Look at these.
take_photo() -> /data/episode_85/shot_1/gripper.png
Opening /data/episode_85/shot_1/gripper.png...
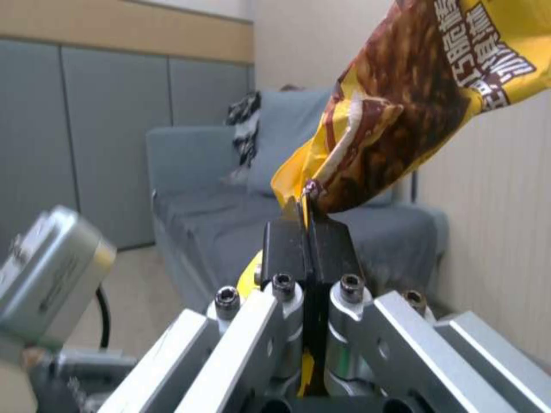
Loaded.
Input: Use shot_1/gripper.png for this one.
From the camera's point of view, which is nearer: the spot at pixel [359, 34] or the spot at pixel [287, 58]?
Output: spot at pixel [359, 34]
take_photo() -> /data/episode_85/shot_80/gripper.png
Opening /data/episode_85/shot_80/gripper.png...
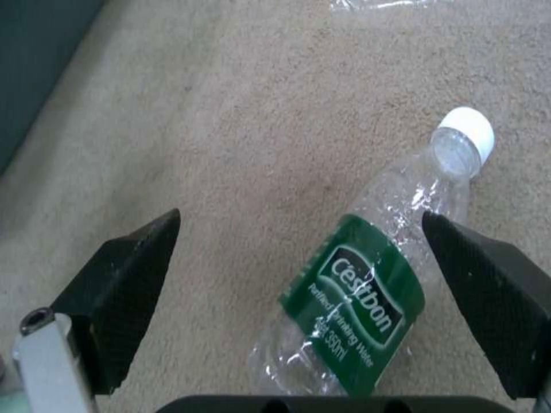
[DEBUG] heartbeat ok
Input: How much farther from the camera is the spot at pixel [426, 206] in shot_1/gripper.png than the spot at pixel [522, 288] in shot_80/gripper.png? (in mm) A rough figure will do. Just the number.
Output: 871
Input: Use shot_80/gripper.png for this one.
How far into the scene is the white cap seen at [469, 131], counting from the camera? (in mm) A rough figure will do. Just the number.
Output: 180
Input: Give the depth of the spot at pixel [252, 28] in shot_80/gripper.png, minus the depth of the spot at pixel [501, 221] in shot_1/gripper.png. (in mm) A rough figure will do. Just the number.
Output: -470
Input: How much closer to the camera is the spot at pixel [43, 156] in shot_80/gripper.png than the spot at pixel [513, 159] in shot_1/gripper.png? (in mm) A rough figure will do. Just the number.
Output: 387
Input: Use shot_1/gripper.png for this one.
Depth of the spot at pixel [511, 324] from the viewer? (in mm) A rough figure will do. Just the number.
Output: 788
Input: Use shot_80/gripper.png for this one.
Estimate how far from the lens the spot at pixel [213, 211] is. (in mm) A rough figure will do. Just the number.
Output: 240
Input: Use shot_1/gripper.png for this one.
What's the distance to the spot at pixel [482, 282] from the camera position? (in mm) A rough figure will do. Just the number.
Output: 834
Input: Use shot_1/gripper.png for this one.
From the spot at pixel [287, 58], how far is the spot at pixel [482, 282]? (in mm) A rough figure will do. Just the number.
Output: 1131
